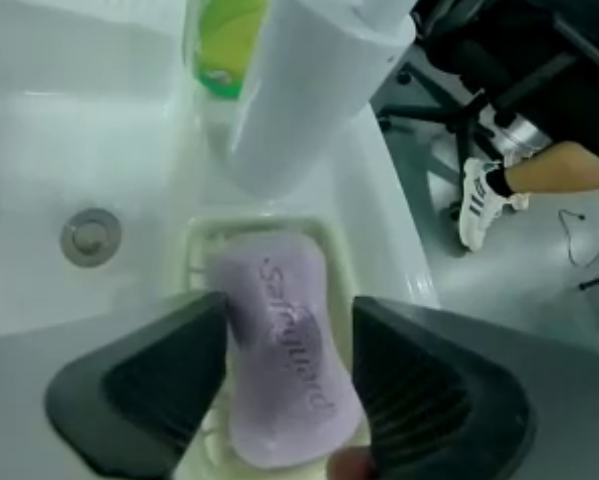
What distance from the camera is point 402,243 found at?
167 millimetres

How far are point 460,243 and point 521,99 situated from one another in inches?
18.56

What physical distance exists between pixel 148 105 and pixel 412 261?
1.025 feet

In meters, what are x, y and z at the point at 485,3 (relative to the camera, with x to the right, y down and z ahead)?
(0.460, -0.531, 0.518)

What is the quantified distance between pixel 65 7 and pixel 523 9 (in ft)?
2.840

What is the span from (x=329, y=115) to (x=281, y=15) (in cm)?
4.0

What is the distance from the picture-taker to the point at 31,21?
0.627ft

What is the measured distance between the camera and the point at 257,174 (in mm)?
145

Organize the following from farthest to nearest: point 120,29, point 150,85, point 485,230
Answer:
point 485,230 → point 150,85 → point 120,29

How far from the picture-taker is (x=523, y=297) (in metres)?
0.963

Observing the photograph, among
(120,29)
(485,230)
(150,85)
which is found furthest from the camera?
(485,230)

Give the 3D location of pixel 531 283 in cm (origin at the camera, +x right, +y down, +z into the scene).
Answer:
(83.9, 20.0, 100.5)

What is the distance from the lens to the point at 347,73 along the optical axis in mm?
86

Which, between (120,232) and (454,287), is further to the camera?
(454,287)

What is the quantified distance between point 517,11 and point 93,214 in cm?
89.5

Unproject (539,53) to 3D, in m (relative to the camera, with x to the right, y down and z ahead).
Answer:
(0.550, -0.377, 0.495)

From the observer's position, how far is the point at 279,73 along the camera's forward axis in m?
0.094

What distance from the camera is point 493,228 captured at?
1.010 metres

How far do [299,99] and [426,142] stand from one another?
108.3 cm

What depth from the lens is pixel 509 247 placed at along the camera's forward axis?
3.328 feet

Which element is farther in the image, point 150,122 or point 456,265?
point 456,265

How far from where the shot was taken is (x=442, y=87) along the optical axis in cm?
99.4

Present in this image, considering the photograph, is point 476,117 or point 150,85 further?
point 476,117
